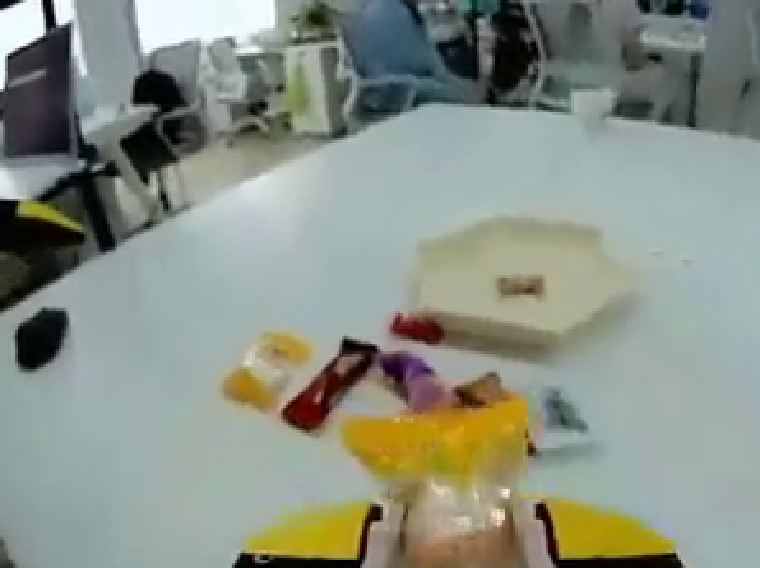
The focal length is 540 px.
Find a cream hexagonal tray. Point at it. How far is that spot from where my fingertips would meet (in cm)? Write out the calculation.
Where the fingertips would meet: at (506, 473), depth ~ 12.8 cm
Cream hexagonal tray: at (465, 261), depth ~ 56.2 cm
Ahead = object depth - fingertip depth = 56.2 - 12.8 = 43.4 cm
Right of the fingertips ~ -0.7 cm
Down from the fingertips ~ -4.7 cm
Distance = sqrt(ahead**2 + right**2 + down**2) = sqrt(43.4**2 + (-0.7)**2 + (-4.7)**2) = 43.7 cm
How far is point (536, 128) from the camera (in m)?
1.047
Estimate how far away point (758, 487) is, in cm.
28.4
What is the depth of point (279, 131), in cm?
433.5
